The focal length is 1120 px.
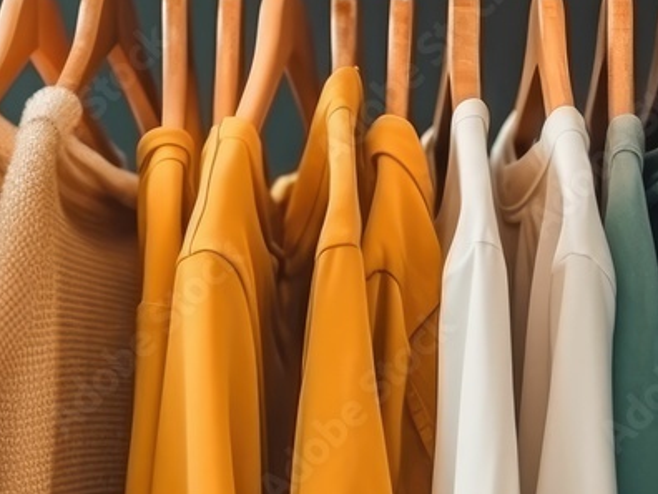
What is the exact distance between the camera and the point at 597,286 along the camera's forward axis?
25.6 inches

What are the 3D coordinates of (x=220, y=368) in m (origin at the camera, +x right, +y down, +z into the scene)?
(-0.06, 0.07, 0.66)

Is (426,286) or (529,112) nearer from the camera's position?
(426,286)

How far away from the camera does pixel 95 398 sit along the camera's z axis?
0.79m

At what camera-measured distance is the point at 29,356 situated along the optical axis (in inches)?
27.3

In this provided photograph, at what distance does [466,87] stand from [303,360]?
0.22 meters

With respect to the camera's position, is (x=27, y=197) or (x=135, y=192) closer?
(x=27, y=197)

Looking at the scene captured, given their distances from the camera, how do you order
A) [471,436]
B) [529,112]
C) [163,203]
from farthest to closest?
[529,112], [163,203], [471,436]

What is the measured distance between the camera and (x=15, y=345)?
0.69 meters

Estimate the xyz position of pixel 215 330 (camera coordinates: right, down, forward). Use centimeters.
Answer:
(-6, 5, 66)

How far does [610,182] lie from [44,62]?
51cm

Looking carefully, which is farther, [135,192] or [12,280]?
[135,192]

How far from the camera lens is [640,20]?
46.9 inches

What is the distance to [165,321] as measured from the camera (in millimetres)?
723

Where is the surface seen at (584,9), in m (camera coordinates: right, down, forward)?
(0.27, -0.26, 1.20)

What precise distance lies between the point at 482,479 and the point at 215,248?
21 centimetres

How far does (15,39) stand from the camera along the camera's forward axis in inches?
35.2

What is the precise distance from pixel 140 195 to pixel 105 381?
133 millimetres

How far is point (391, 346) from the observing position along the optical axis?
2.29 ft

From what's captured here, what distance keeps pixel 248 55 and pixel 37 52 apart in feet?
1.05

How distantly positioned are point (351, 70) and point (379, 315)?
0.19m

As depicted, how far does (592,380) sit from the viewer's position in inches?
24.7

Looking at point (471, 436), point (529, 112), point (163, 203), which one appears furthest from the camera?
point (529, 112)
